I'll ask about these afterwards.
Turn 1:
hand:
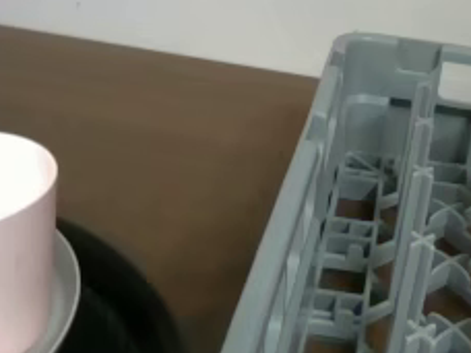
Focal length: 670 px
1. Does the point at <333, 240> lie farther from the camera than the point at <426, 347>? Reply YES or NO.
YES
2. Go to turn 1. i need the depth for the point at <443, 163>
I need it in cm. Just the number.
45.7
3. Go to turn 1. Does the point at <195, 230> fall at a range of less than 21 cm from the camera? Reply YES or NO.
NO
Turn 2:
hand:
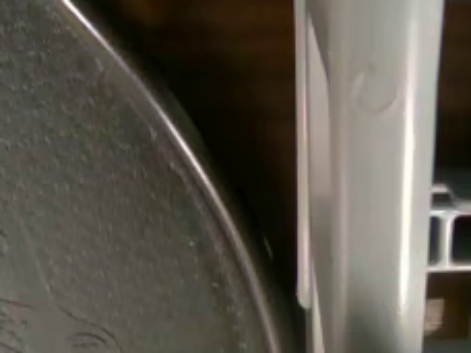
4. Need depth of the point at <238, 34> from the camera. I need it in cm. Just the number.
15.4
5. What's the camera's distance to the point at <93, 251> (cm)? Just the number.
18.3
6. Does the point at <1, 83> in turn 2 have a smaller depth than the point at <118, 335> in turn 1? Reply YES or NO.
YES
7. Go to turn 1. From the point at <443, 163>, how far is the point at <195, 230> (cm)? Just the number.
17.7
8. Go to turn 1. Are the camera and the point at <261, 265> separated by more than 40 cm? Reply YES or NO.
NO
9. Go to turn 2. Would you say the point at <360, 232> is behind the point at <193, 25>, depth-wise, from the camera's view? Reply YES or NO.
NO
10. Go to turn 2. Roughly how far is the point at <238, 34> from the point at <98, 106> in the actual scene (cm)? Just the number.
3.8
